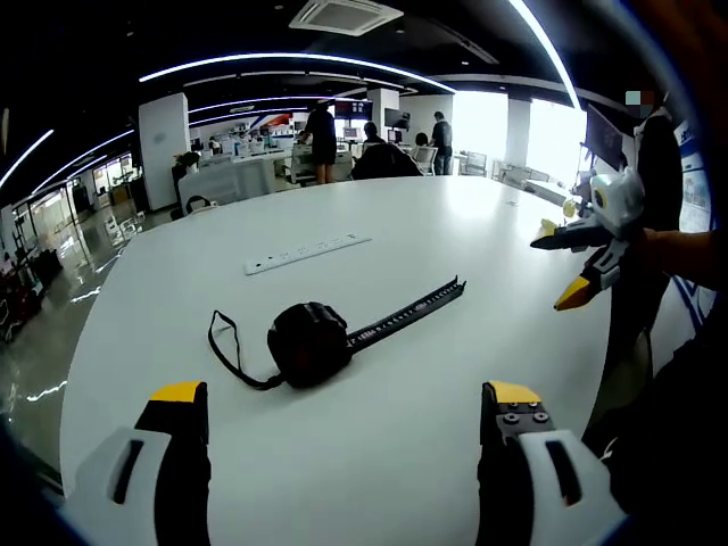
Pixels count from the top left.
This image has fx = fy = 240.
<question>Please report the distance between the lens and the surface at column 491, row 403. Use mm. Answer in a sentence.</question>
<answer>Seen from the camera, the surface at column 491, row 403 lies at a depth of 80 millimeters.</answer>
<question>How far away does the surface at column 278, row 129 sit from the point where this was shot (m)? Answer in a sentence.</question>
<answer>The surface at column 278, row 129 lies at roughly 5.285 meters from the camera.</answer>
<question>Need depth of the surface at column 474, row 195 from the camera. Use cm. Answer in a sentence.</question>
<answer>The camera sees the surface at column 474, row 195 at a depth of 105.2 centimeters.</answer>
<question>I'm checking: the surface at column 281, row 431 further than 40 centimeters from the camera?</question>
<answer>no</answer>
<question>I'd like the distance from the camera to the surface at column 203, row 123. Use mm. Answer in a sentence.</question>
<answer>The distance from the camera to the surface at column 203, row 123 is 4555 millimeters.</answer>
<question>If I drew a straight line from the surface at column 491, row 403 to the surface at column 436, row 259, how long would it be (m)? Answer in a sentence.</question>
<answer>From the surface at column 491, row 403 to the surface at column 436, row 259 it is 0.434 meters.</answer>
